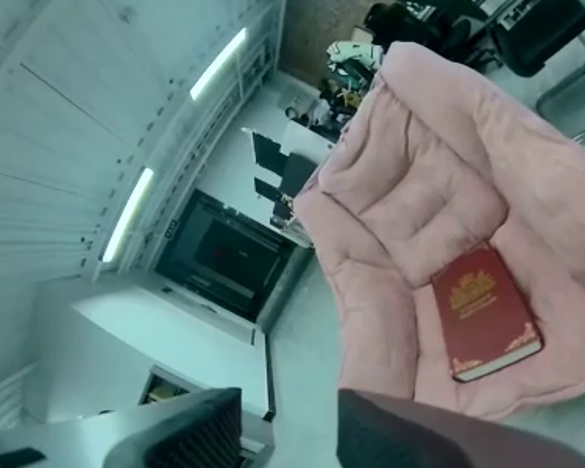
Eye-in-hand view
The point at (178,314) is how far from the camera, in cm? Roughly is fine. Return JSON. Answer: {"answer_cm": 304}
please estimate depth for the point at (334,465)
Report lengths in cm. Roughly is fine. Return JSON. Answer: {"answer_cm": 90}
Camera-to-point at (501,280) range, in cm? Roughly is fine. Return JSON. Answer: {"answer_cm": 35}
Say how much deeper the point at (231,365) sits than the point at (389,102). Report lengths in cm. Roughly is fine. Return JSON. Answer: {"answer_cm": 185}
